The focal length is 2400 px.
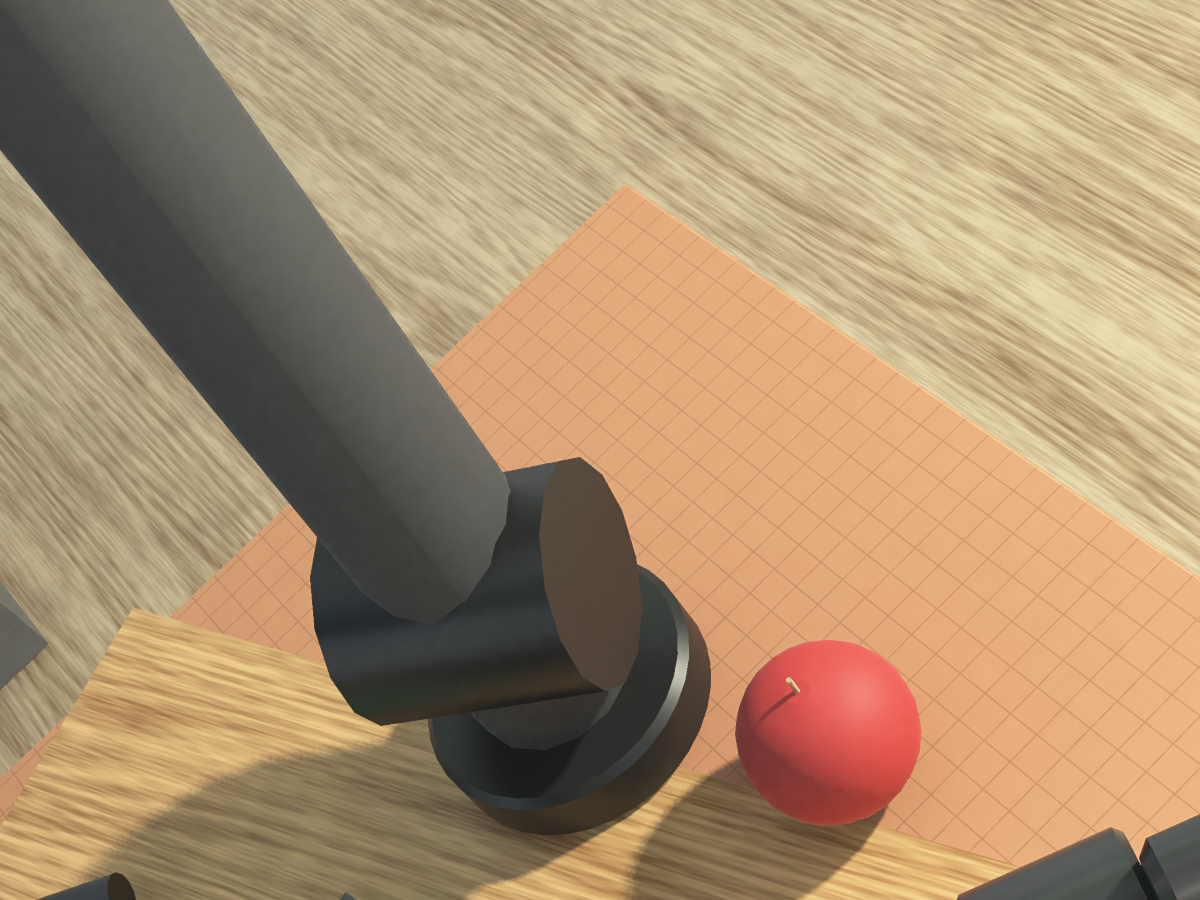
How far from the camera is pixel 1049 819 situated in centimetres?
103.9

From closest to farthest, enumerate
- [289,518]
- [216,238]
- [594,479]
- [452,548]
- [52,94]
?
1. [52,94]
2. [216,238]
3. [452,548]
4. [594,479]
5. [289,518]

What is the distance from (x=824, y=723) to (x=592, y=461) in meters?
0.286

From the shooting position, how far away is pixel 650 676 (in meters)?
1.130

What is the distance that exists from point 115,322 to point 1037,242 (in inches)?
39.38

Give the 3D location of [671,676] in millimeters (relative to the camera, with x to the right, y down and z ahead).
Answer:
(33, 106, 1125)

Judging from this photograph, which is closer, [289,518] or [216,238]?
[216,238]

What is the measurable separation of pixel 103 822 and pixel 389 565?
1.118ft

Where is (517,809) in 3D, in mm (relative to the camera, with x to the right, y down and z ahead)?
(-39, 168, 1125)

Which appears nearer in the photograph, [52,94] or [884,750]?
[52,94]

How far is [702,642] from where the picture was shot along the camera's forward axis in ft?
3.808

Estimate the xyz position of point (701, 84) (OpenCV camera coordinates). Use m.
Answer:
(0.098, -0.354, 2.332)

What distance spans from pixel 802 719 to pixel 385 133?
156.4 centimetres

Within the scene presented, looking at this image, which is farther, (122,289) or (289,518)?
(289,518)

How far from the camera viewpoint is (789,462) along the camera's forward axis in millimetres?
1215

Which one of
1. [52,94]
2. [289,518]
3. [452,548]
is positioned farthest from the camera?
[289,518]

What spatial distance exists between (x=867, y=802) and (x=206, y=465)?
1.386 meters

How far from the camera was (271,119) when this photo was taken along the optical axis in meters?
2.598

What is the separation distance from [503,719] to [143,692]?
0.290 m

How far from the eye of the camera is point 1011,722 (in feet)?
3.525

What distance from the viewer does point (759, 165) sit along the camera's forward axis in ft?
7.328

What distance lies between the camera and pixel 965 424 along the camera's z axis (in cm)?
118.0

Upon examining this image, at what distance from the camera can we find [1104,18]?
84.65 inches
